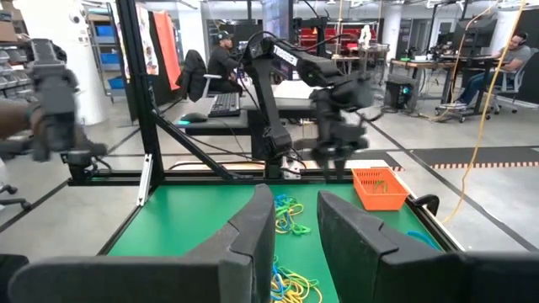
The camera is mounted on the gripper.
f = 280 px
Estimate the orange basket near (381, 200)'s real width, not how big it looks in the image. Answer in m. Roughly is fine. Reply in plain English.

For the orange basket near (381, 200), the width is 0.13 m.

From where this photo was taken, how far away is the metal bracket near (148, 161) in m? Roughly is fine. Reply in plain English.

From the lens, the metal bracket near (148, 161) is about 0.78 m away.

